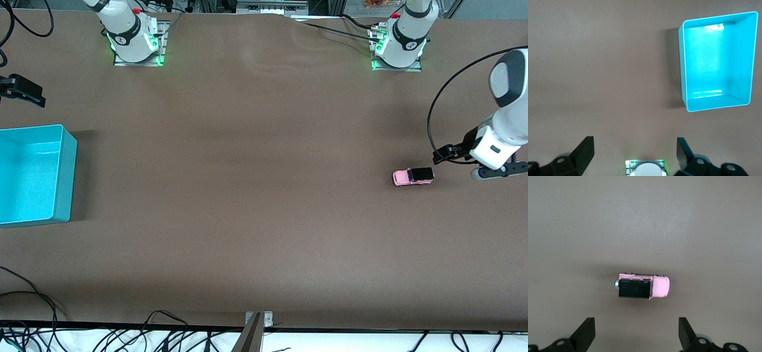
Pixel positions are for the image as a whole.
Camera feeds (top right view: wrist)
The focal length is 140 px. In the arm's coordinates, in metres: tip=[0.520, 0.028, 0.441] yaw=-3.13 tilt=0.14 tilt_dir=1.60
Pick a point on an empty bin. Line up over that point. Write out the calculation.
Empty bin: at (683, 73)
Spot straight below the gripper: (641, 76)
Offset right in the picture: about 0.158 m
Offset up in the picture: about 0.019 m
Picture right, in the arm's axes = (cos(yaw), sin(yaw)) = (cos(-3.13), sin(-3.13)) = (-1.000, -0.012)
Picture up, in the arm's axes = (-sin(yaw), cos(yaw)) = (0.012, -1.000)
Move = offset right * picture right + offset up * picture up = 0.158 * (-1.000, -0.012) + 0.019 * (0.012, -1.000) = (-0.158, -0.021) m
Target = tip + move = (0.520, 0.028) + (-0.158, -0.021) = (0.362, 0.007) m
Length of the move = sqrt((-0.158)^2 + (-0.021)^2) = 0.159 m
Lined up to begin with (within 0.02 m)? 0.159 >= 0.02, so no
